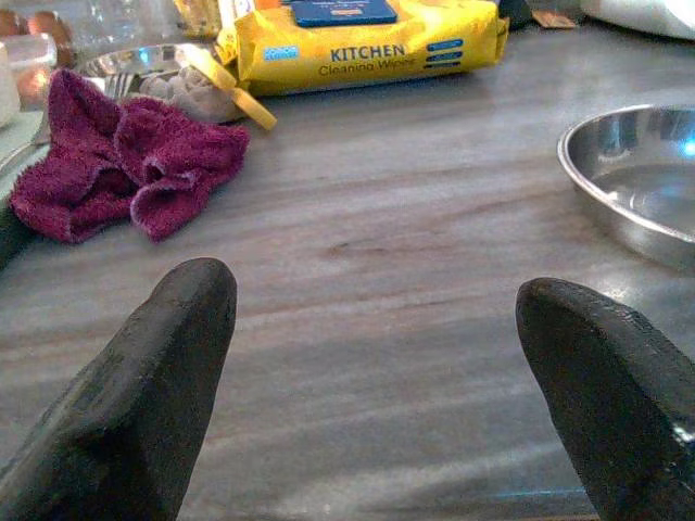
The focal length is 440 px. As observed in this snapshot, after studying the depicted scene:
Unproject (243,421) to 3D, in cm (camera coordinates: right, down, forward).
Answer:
(-3.8, 5.8, 15.5)

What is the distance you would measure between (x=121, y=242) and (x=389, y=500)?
0.635 feet

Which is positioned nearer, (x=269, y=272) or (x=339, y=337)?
(x=339, y=337)

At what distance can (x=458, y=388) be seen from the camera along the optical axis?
0.525 feet

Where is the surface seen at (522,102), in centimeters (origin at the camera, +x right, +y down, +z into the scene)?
(14.4, -13.0, 36.3)

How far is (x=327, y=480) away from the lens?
139 millimetres

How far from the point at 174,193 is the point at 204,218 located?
0.070 ft

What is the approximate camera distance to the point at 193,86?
1.064ft

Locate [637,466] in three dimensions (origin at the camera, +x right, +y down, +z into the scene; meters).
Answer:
(0.041, 0.029, 0.061)

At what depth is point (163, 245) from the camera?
0.773 ft

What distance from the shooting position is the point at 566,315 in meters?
0.079

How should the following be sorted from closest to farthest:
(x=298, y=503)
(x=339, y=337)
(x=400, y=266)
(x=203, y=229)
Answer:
(x=298, y=503), (x=339, y=337), (x=400, y=266), (x=203, y=229)

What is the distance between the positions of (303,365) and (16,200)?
0.186 m

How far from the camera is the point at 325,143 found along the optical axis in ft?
1.046

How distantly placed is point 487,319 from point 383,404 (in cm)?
5.9

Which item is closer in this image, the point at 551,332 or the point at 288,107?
the point at 551,332

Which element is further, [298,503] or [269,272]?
[269,272]

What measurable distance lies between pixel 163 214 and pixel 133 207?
16mm

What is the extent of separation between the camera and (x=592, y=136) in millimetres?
244

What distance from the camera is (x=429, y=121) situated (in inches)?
13.49

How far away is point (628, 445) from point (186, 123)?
0.278 meters

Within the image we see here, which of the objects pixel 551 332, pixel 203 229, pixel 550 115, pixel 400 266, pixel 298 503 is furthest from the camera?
pixel 550 115

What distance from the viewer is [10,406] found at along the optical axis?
0.548 ft
